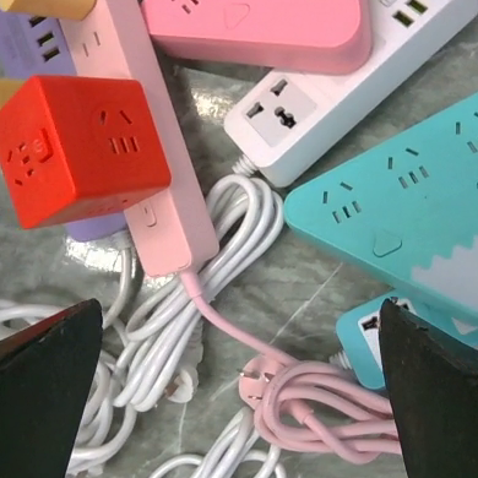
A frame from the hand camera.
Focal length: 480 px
Nudge the pink power strip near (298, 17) a little rightward in the picture: are the red cube socket and the pink power strip then further apart or closer together?
Further apart.

A pointer held at the pink power strip should indicate the red cube socket. Which way in the image does it aim horizontally, right or left?
Left.

